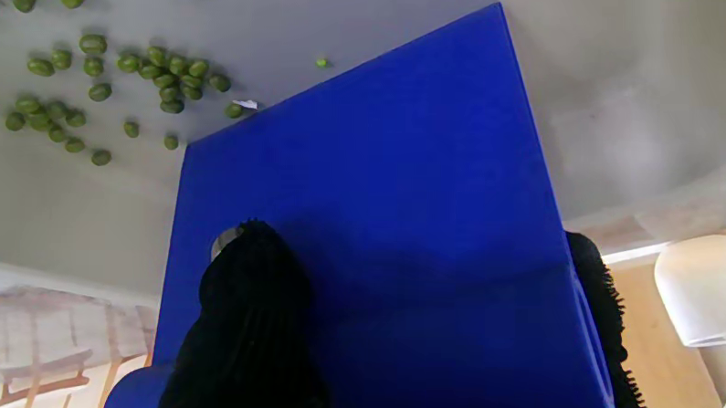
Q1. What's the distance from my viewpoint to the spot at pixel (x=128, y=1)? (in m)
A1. Roughly 0.126 metres

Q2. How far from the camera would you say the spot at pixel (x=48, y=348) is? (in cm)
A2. Roughly 43.1 centimetres

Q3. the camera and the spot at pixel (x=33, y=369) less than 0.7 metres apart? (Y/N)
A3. Y

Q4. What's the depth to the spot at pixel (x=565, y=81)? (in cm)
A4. Roughly 16.8 centimetres

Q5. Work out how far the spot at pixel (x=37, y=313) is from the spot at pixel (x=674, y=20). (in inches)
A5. Roughly 15.5 inches

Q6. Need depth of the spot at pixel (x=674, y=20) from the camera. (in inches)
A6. Roughly 5.3 inches

